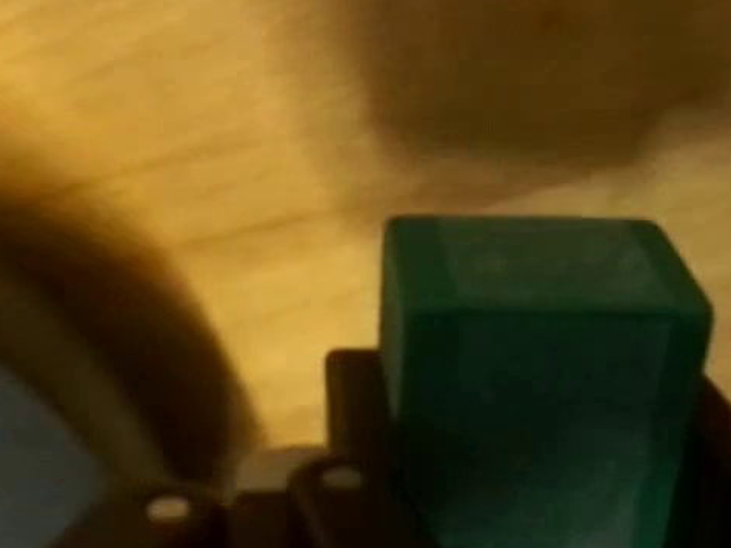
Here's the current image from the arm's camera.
1. How far from the camera would you say the green block at x=534, y=431 is? A rough figure will do. Answer in a sentence.
The depth is 14 centimeters.
2. Check which of the point at x=154, y=82 and the point at x=597, y=491 is farther from the camera. Answer in a sentence.
It's the point at x=154, y=82.
3. Estimate the real-world distance between the point at x=140, y=43 and the green block at x=534, y=431. A rough figure will do. Tell me briefly.
Somewhere around 14 centimeters.
